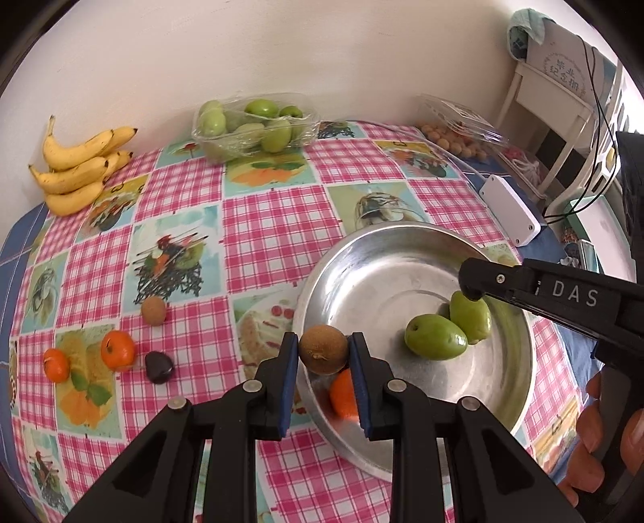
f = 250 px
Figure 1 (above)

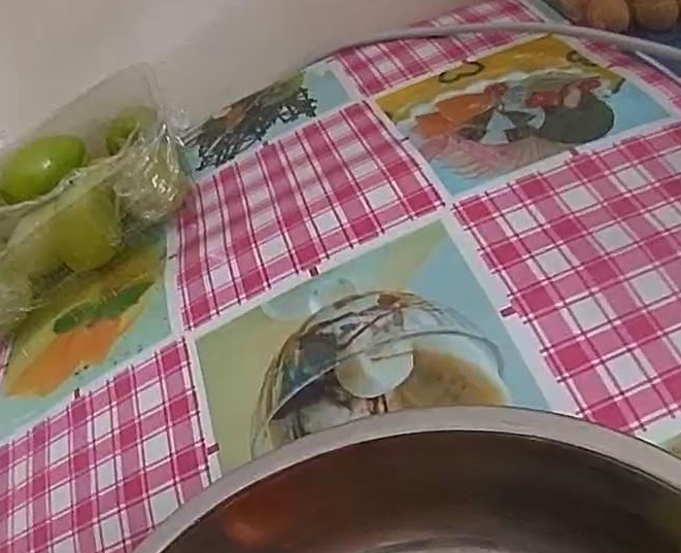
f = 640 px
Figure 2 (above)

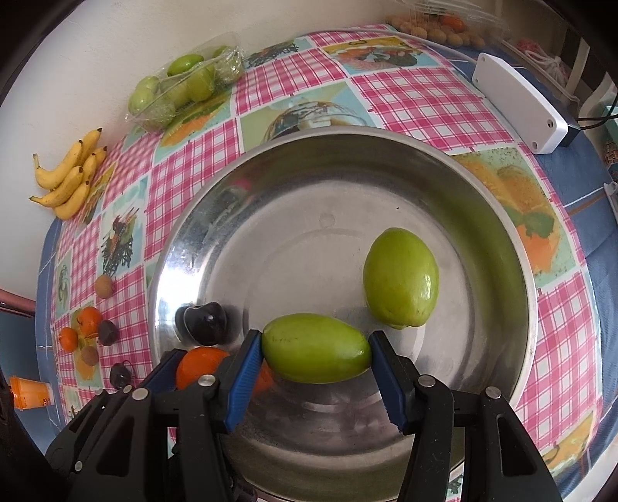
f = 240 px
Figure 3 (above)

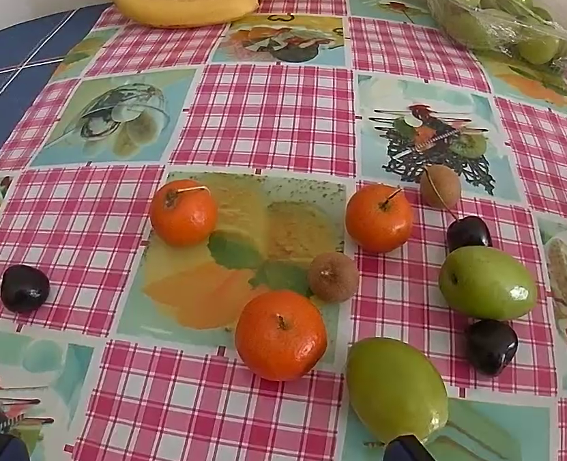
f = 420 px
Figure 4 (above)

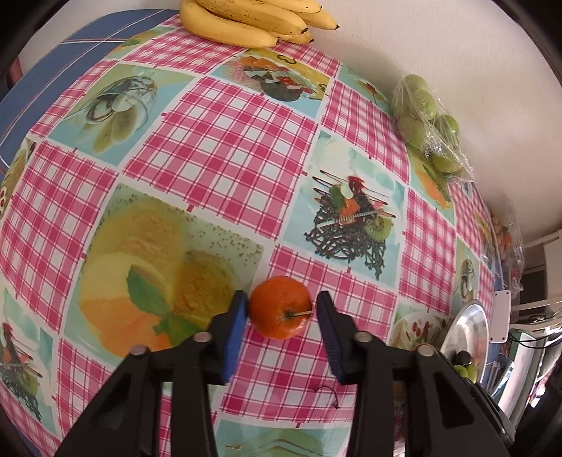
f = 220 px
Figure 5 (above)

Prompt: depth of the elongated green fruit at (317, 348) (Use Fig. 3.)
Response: Around 10.5 cm

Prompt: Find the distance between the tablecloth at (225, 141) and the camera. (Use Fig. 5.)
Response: Around 15.0 cm

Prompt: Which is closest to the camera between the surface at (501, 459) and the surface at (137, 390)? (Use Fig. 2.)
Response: The surface at (501, 459)

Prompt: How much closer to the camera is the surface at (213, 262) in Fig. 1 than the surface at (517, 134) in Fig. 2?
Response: 5.6 cm

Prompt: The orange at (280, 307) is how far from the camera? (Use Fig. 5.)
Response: Around 10.8 cm

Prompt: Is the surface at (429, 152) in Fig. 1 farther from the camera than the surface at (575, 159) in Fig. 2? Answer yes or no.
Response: Yes

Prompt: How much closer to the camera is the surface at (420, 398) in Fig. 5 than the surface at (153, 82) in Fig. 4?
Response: 29.5 cm

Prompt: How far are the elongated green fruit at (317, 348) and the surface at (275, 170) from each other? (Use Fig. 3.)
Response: Around 11.7 cm

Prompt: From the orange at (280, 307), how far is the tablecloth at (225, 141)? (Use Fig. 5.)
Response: Around 12.6 cm

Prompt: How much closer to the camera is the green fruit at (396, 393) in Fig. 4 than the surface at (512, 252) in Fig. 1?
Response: 12.2 cm

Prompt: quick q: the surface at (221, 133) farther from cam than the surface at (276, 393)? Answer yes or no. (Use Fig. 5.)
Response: Yes

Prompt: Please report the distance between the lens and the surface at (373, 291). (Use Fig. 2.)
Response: Around 25.0 cm

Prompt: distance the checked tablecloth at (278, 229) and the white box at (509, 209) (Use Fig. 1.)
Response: Around 33.6 cm

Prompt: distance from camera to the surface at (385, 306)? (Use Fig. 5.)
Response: Around 16.8 cm

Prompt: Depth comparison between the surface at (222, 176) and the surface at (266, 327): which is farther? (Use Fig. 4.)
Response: The surface at (222, 176)

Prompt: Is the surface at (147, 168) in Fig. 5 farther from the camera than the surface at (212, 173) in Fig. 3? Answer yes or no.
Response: No

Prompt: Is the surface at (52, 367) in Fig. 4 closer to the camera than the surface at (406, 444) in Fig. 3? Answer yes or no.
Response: No

